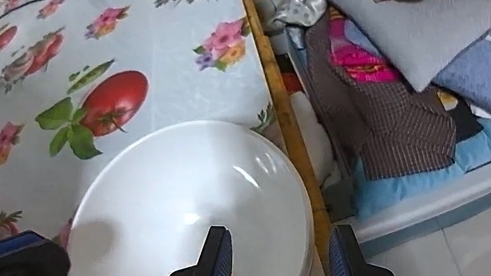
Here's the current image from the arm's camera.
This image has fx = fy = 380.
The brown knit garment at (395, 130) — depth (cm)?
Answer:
52.1
